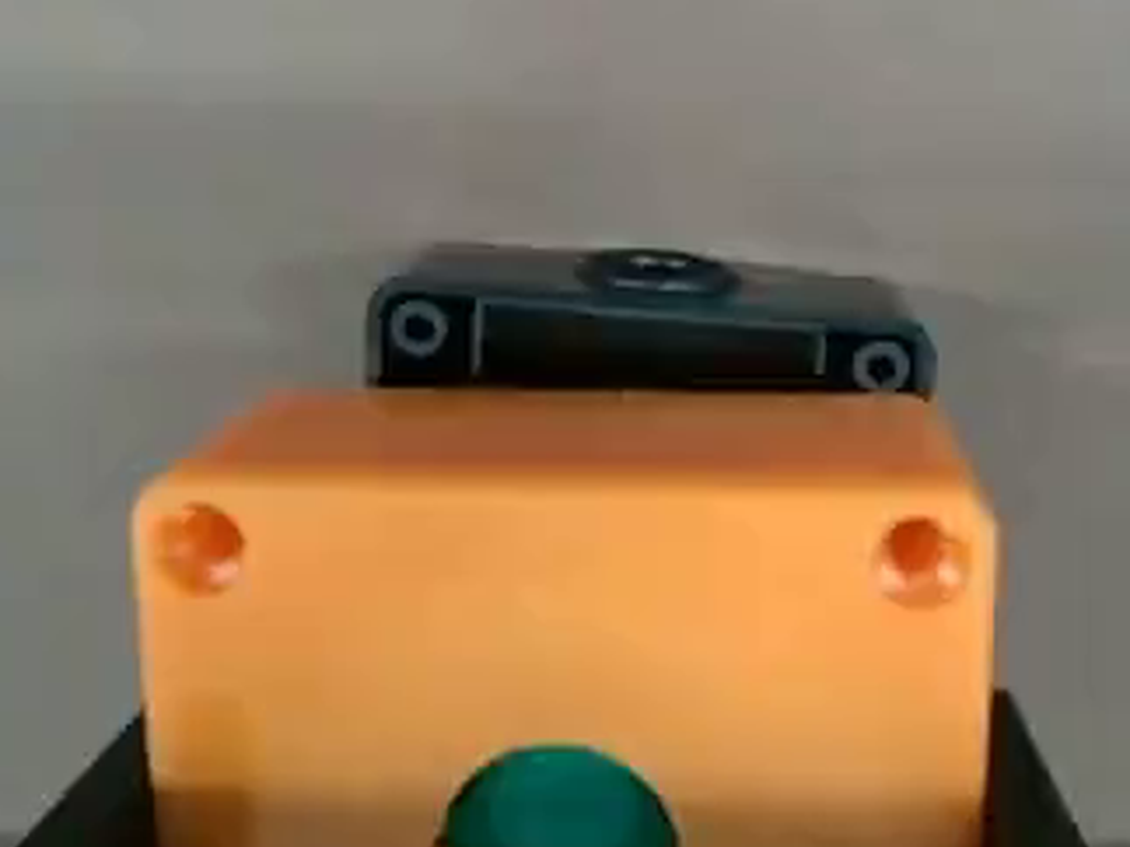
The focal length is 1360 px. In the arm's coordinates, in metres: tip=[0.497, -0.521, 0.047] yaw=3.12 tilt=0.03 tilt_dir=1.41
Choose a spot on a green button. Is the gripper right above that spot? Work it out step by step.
Green button: pixel (561, 845)
Where the gripper would land: (592, 722)
Offset right in the image ≈ -0.001 m
Offset up in the image ≈ 0.003 m
Image right, in the arm's axes = (cos(yaw), sin(yaw)) = (cos(3.12), sin(3.12)) = (-1.000, 0.022)
Image up, in the arm's axes = (-sin(yaw), cos(yaw)) = (-0.022, -1.000)
Move = offset right × image right + offset up × image up = -0.001 × (-1.000, 0.022) + 0.003 × (-0.022, -1.000) = (0.001, -0.003) m
Target = tip + move = (0.497, -0.521) + (0.001, -0.003) = (0.498, -0.524) m
Distance to move = √(0.001² + (-0.003)²) = 0.003 m
Lined up (within 0.02 m)? 0.003 < 0.02, so yes
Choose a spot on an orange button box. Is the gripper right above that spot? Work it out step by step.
Orange button box: pixel (554, 610)
Where the gripper would land: (592, 722)
Offset right in the image ≈ -0.002 m
Offset up in the image ≈ 0.026 m
Image right, in the arm's axes = (cos(yaw), sin(yaw)) = (cos(3.12), sin(3.12)) = (-1.000, 0.022)
Image up, in the arm's axes = (-sin(yaw), cos(yaw)) = (-0.022, -1.000)
Move = offset right × image right + offset up × image up = -0.002 × (-1.000, 0.022) + 0.026 × (-0.022, -1.000) = (0.001, -0.026) m
Target = tip + move = (0.497, -0.521) + (0.001, -0.026) = (0.498, -0.547) m
Distance to move = √(0.001² + (-0.026)²) = 0.026 m
Lined up (within 0.02 m)? 0.026 ≥ 0.02, so no
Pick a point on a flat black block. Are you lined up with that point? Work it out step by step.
Flat black block: pixel (655, 323)
Where the gripper would land: (592, 722)
Offset right in the image ≈ 0.007 m
Offset up in the image ≈ 0.043 m
Image right, in the arm's axes = (cos(yaw), sin(yaw)) = (cos(3.12), sin(3.12)) = (-1.000, 0.022)
Image up, in the arm's axes = (-sin(yaw), cos(yaw)) = (-0.022, -1.000)
Move = offset right × image right + offset up × image up = 0.007 × (-1.000, 0.022) + 0.043 × (-0.022, -1.000) = (-0.008, -0.043) m
Target = tip + move = (0.497, -0.521) + (-0.008, -0.043) = (0.489, -0.564) m
Distance to move = √((-0.008)² + (-0.043)²) = 0.044 m
Lined up (within 0.02 m)? 0.044 ≥ 0.02, so no
